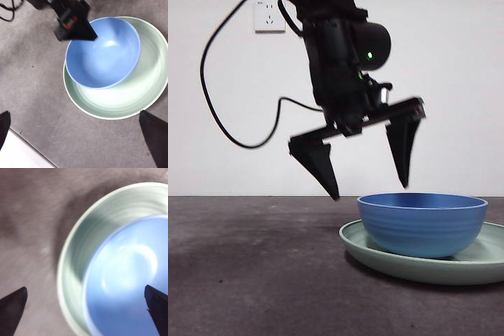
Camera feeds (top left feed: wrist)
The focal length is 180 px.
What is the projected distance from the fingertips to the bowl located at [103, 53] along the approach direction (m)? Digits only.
0.25
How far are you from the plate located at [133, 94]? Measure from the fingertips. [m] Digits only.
0.22
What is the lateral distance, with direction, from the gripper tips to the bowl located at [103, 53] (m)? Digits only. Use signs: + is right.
0.06
